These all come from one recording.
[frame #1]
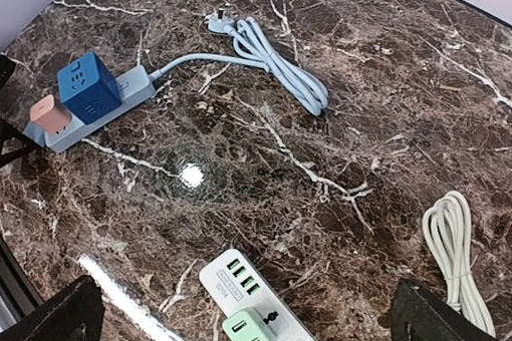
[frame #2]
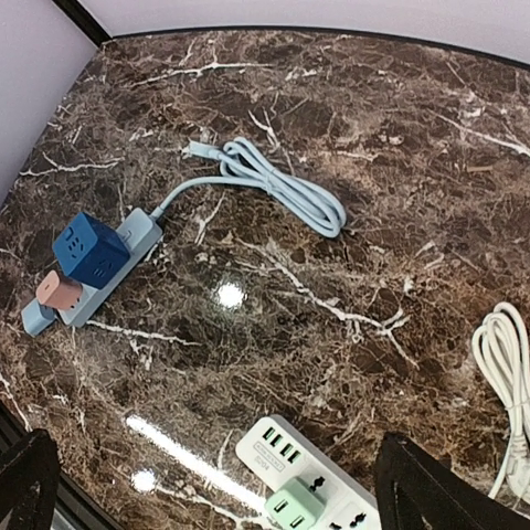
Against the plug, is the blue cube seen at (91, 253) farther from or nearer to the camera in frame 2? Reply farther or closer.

farther

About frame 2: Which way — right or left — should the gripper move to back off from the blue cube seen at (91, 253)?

right

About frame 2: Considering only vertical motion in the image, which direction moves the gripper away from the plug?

up

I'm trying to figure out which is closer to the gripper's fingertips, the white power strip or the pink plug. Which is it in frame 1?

white power strip

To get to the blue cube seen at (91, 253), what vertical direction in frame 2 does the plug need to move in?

up

